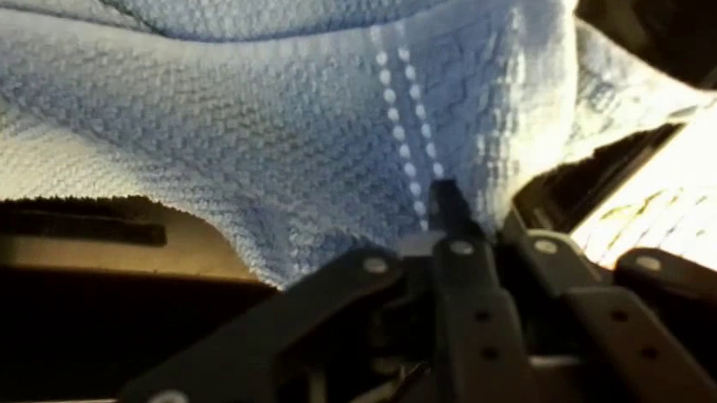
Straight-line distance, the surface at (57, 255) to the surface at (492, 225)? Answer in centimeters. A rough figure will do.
The straight-line distance between the surface at (57, 255) and the surface at (492, 225) is 51 centimeters.
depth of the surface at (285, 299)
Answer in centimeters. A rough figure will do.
The surface at (285, 299) lies at roughly 11 centimeters from the camera.
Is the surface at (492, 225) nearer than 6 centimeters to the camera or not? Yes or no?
No
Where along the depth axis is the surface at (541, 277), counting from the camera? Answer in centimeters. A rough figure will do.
The depth of the surface at (541, 277) is 12 centimeters.
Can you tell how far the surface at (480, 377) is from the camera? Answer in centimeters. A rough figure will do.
Along the camera's viewing axis, the surface at (480, 377) is 8 centimeters out.
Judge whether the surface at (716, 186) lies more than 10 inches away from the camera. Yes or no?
Yes
